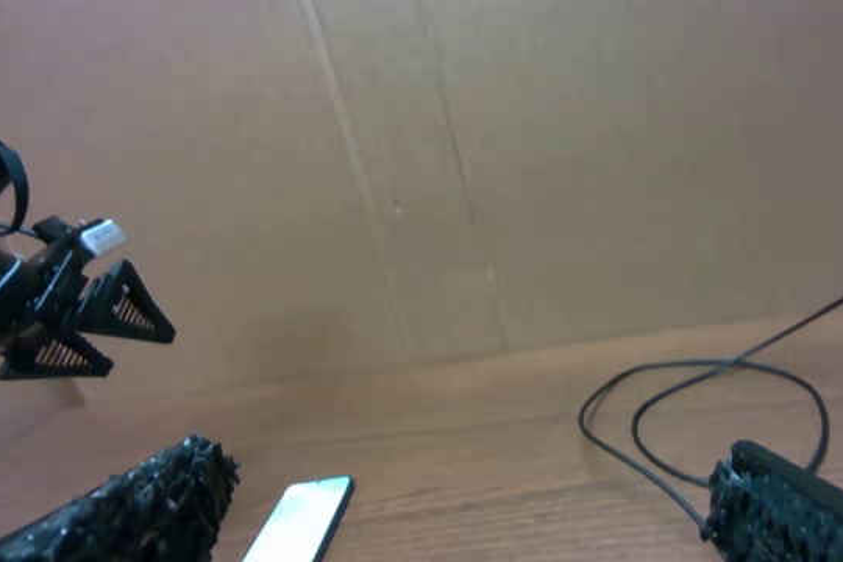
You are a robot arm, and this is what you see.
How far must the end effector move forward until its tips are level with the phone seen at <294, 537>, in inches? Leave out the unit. 9.3
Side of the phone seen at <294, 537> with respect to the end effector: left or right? left
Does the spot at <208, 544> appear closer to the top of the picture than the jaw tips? no
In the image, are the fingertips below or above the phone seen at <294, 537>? above
